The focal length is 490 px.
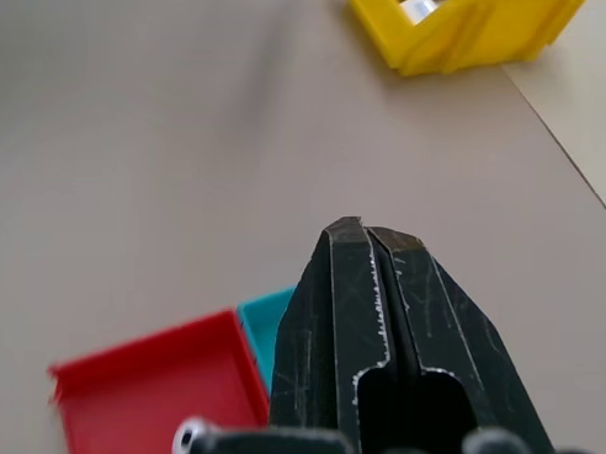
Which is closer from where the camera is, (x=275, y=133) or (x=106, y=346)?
(x=106, y=346)

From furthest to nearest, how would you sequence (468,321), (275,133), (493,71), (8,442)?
(493,71) → (275,133) → (8,442) → (468,321)

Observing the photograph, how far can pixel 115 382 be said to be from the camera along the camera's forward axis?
0.205 m

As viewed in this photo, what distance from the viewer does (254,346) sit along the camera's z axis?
0.196m

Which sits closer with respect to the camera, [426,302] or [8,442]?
[426,302]

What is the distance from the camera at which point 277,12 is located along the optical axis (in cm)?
34.7

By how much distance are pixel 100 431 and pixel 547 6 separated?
368 millimetres

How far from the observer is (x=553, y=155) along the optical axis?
13.00 inches

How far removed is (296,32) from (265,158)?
11.7 centimetres

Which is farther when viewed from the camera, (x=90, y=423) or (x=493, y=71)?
(x=493, y=71)

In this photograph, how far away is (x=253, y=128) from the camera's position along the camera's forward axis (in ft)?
0.946

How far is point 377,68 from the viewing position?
13.33 inches

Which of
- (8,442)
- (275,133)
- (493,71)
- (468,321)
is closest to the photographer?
(468,321)

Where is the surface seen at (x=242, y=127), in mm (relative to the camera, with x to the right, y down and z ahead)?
(-36, -59, 287)

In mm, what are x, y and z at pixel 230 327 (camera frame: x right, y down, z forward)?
(-30, 42, 205)

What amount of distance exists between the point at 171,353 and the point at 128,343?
22 mm

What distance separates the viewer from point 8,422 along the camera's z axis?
0.630 ft

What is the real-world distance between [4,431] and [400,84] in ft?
0.959

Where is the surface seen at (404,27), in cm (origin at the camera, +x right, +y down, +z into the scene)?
(6.5, -12.7, 30.0)

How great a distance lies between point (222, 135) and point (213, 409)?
0.489 ft

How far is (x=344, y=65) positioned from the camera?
33.3cm

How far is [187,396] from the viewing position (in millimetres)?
208

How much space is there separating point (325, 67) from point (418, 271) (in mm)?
283
